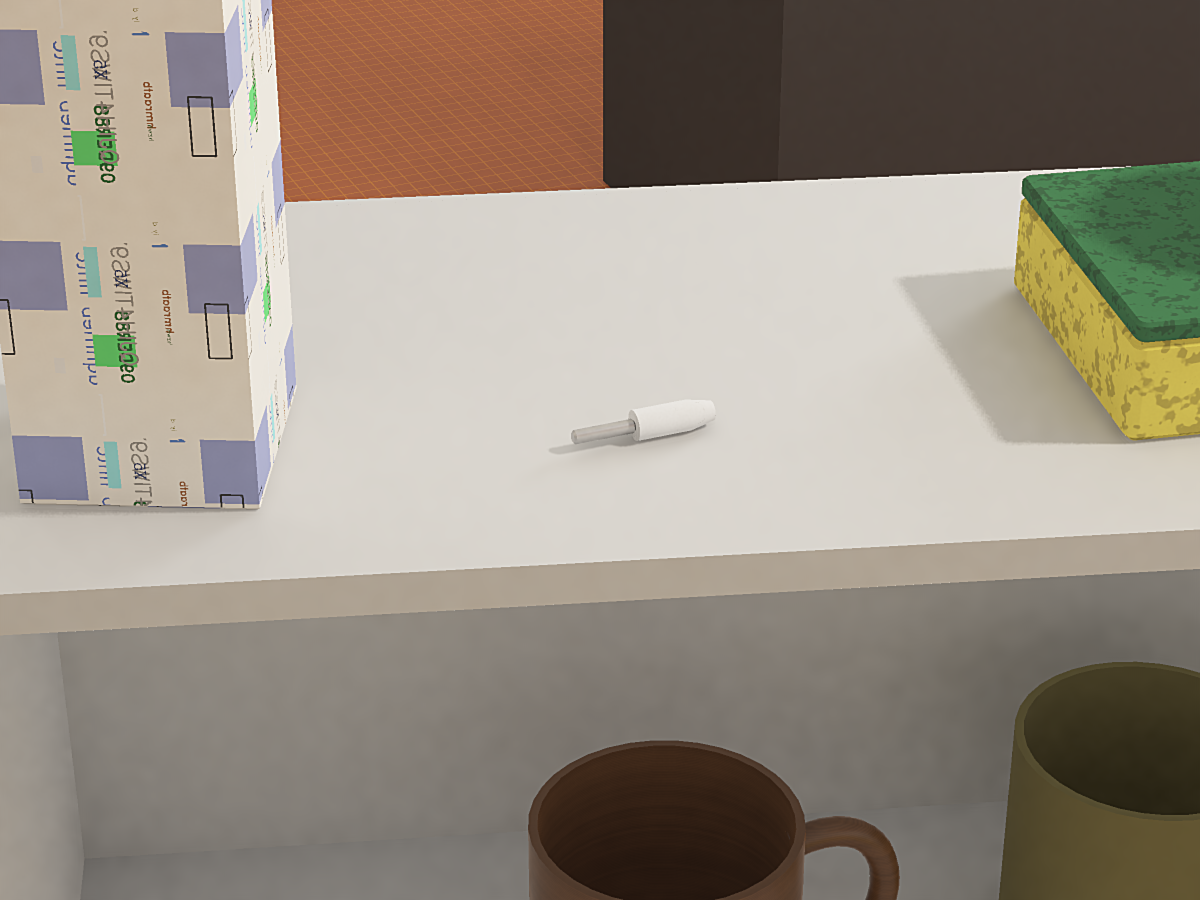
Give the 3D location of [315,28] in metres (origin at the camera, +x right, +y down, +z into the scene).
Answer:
(-0.447, -0.662, 4.247)

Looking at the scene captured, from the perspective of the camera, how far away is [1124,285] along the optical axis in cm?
73.8

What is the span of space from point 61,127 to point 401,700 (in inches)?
14.28

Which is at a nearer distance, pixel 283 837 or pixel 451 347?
pixel 451 347

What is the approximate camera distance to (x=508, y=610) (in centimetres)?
95.6

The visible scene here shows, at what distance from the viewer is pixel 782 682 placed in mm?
984

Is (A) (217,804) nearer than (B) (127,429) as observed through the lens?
No

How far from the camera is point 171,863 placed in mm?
989

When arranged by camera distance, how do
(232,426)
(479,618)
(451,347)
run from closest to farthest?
(232,426)
(451,347)
(479,618)

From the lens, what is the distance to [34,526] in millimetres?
700

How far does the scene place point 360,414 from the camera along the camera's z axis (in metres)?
0.75

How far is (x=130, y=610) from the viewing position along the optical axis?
67.8cm

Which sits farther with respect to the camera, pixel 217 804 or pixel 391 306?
pixel 217 804

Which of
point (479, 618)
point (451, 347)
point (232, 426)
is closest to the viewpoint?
point (232, 426)

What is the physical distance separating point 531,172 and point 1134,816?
2956 mm

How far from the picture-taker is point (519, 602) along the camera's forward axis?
688 mm

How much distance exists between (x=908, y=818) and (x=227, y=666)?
0.26 m

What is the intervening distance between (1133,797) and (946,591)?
3.89 inches

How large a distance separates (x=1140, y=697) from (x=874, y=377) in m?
0.23

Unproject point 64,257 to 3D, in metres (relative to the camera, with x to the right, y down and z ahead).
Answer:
(-0.133, -0.048, 0.672)

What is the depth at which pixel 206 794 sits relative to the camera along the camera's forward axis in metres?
0.98

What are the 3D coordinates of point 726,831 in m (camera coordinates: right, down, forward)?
(0.043, 0.129, 0.913)

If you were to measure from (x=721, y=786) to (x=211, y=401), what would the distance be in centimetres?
28.5
